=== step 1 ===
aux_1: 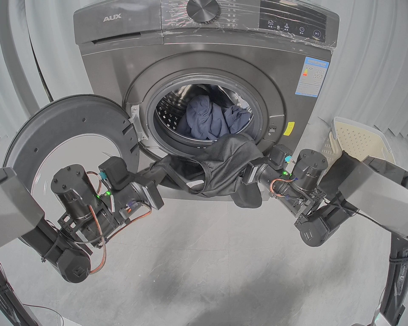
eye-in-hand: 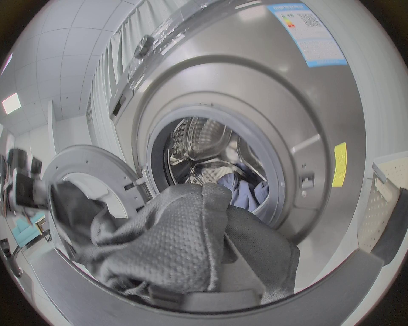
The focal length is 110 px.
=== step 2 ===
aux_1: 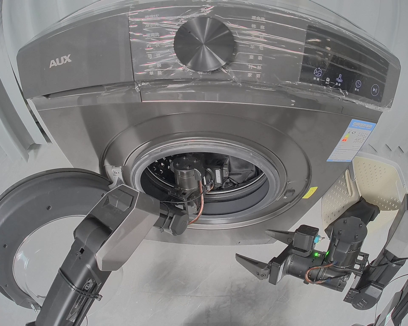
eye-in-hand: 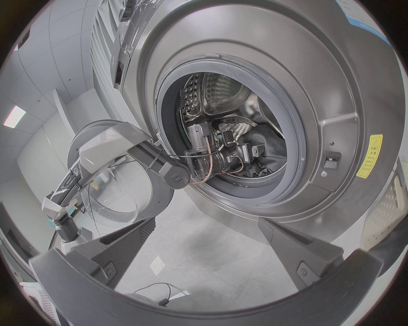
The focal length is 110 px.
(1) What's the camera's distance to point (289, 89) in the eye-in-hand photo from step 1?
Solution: roughly 9.2 cm
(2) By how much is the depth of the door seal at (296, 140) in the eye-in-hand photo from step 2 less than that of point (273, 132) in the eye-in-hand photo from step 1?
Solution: 2.7 cm
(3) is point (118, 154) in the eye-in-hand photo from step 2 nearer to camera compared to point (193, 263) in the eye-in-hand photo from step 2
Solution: yes
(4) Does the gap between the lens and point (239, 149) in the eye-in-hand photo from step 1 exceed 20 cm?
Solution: yes
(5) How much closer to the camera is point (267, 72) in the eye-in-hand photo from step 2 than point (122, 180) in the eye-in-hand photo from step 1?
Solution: 19.5 cm
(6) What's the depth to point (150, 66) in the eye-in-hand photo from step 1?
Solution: roughly 16.3 cm
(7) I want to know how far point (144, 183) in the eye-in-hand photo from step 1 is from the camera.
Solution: roughly 32.5 cm
